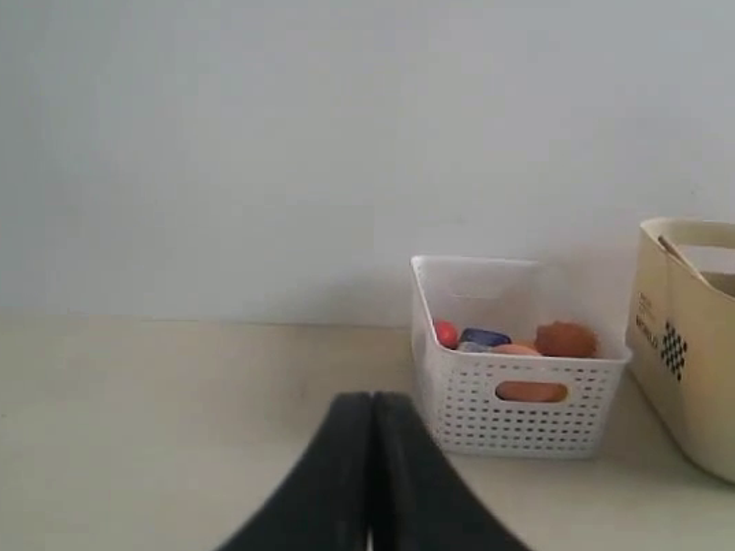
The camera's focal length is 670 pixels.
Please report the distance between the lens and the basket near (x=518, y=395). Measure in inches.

About 19.6 in from the camera.

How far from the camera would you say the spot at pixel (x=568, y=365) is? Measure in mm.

Roughly 483 mm from the viewpoint.

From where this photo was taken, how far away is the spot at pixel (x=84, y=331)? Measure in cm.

Estimated at 67.0 cm.

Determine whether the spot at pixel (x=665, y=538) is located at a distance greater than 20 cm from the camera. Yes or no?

Yes

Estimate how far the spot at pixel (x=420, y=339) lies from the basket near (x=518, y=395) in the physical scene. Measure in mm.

Straight line: 105 mm.

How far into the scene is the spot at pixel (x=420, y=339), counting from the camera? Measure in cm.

The depth is 57.2 cm.

